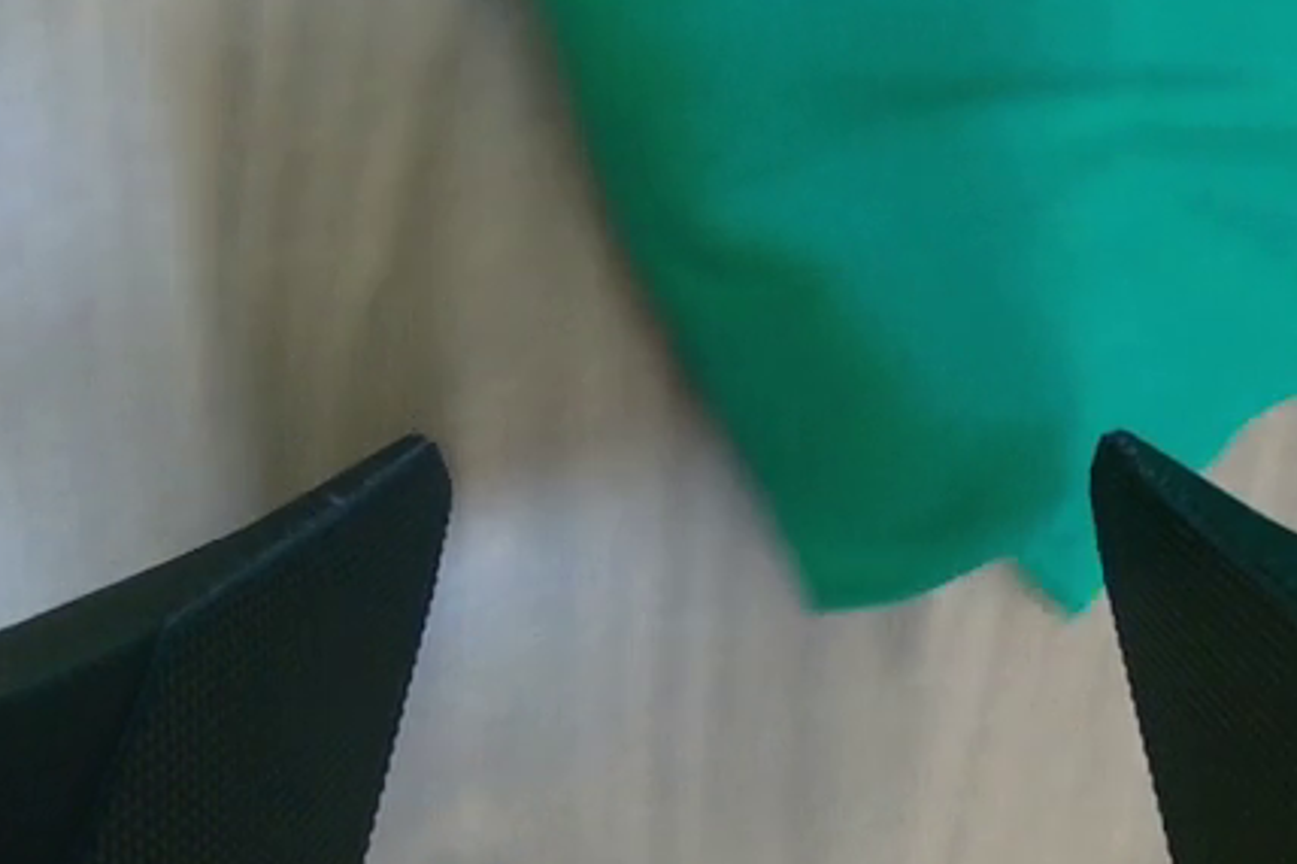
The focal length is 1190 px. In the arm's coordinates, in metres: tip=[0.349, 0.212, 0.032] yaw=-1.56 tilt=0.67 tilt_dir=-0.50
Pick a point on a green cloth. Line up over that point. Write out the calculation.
Green cloth: at (1140, 1)
Going straight down, the gripper lands at: (726, 420)
Gap right in the picture ≈ 0.056 m
Gap up in the picture ≈ 0.053 m
Picture right, in the arm's axes = (cos(yaw), sin(yaw)) = (cos(-1.56), sin(-1.56)) = (0.011, -1.000)
Picture up, in the arm's axes = (-sin(yaw), cos(yaw)) = (1.000, 0.011)
Move = gap right × picture right + gap up × picture up = 0.056 × (0.011, -1.000) + 0.053 × (1.000, 0.011) = (0.054, -0.055) m
Goal = tip + move = (0.349, 0.212) + (0.054, -0.055) = (0.403, 0.157) m
Length of the move = √(0.054² + (-0.055)²) = 0.077 m
Already lined up (within 0.02 m)? 0.077 ≥ 0.02, so no
